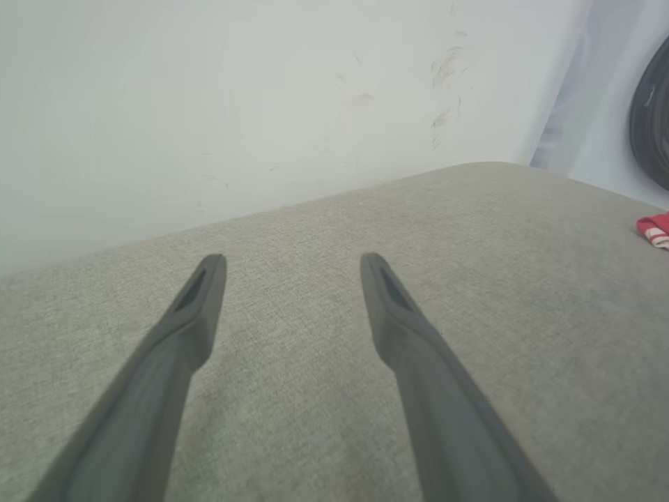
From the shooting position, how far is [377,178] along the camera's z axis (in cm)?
62.1

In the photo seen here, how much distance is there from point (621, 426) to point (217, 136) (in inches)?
16.63

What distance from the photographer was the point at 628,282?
242 millimetres

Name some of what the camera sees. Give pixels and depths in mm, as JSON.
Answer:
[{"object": "white wall", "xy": [139, 105], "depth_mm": 334}]

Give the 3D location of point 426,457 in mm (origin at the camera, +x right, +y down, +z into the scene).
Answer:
(17, 38, 65)

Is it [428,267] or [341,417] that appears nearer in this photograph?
[341,417]

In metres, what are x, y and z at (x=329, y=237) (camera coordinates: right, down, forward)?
(-0.004, -0.011, 0.260)

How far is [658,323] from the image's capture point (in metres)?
0.21

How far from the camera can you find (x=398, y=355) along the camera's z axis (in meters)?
0.08

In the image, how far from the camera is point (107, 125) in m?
0.32

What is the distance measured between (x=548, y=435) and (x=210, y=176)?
405mm

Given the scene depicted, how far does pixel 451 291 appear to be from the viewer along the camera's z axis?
21.2cm

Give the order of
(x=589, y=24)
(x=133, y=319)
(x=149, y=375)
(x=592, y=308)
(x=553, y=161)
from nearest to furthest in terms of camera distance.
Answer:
(x=149, y=375) < (x=133, y=319) < (x=592, y=308) < (x=589, y=24) < (x=553, y=161)

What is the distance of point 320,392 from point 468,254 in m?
0.16

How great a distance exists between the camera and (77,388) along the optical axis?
133mm

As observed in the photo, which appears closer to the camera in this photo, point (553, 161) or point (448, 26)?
point (448, 26)

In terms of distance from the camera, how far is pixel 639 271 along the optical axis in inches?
10.11

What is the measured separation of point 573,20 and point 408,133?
52.1cm
